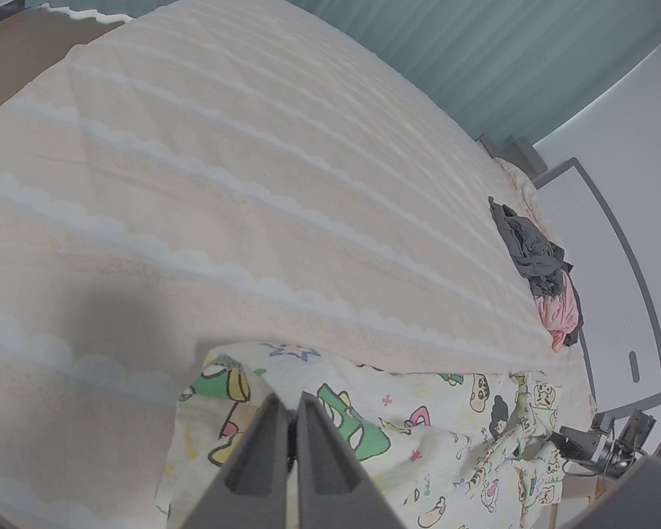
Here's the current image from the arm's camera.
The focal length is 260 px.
- Who's farther from the camera here, the spot at pixel (294, 225) or the spot at pixel (213, 271)?
A) the spot at pixel (294, 225) B) the spot at pixel (213, 271)
- A) the spot at pixel (294, 225)
- how much further back is the spot at pixel (260, 266) compared to the spot at pixel (190, 246)
A) 10.4 cm B) 1.2 cm C) 2.5 cm D) 5.1 cm
- C) 2.5 cm
- Is the spot at pixel (399, 66) less than 70 cm away from where the picture was taken?
A) Yes B) No
- B) No
- I'd like to know which is nearer the camera: the spot at pixel (440, 73) or the spot at pixel (333, 237).
A) the spot at pixel (440, 73) B) the spot at pixel (333, 237)
- B) the spot at pixel (333, 237)
